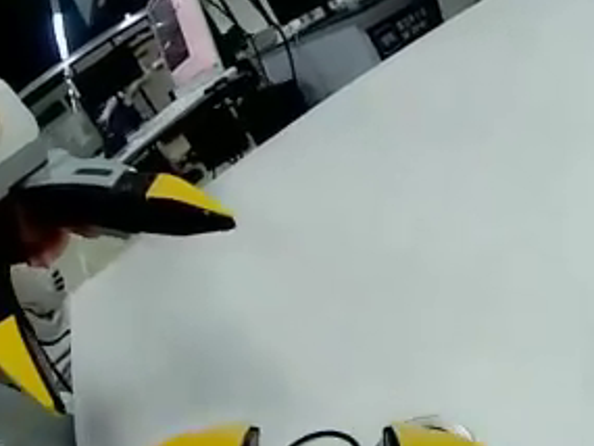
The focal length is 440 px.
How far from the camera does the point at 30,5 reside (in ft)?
10.775

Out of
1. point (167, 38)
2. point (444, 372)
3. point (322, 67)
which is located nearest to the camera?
point (444, 372)

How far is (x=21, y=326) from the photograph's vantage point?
0.153 m

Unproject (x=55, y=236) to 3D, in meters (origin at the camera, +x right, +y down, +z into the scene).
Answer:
(-0.155, 0.009, 0.253)

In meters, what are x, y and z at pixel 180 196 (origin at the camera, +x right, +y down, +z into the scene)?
(-0.059, -0.013, 0.217)

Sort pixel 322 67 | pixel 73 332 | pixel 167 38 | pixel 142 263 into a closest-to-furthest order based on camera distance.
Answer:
pixel 73 332
pixel 142 263
pixel 167 38
pixel 322 67

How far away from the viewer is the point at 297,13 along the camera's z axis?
2321 mm

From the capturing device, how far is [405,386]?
0.186 meters

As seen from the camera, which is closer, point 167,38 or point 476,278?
point 476,278

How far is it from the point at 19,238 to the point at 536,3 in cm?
79.9

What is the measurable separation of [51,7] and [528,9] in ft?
14.148

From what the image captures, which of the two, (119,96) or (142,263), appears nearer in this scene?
(142,263)

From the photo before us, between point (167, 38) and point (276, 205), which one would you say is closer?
point (276, 205)

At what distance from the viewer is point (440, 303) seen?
21.8 centimetres

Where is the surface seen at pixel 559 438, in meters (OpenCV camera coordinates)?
(0.094, 0.078, 0.125)

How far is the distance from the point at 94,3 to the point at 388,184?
77.3 centimetres

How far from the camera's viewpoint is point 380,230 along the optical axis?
306mm

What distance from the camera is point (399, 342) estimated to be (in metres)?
0.211

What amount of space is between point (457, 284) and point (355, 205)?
0.149m

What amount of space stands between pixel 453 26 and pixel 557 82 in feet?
1.502

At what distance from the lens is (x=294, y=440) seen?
19.1 centimetres

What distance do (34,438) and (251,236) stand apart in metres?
0.266

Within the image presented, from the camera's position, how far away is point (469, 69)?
0.489 metres
